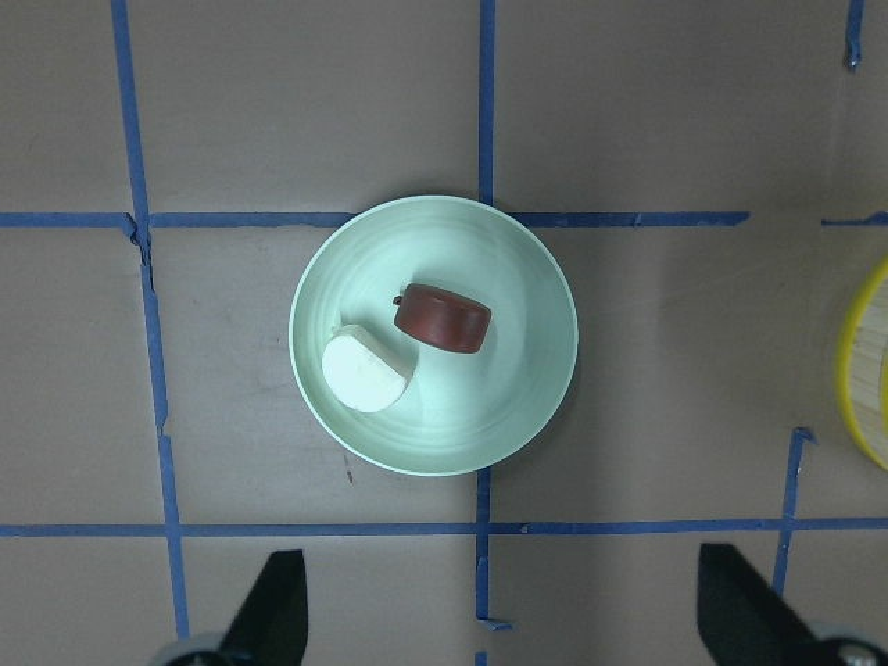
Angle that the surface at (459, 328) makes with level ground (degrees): 14°
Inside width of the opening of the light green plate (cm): 19.3 cm
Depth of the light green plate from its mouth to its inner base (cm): 2.1 cm
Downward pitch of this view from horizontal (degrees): 77°
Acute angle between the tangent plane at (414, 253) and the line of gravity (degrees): 87°
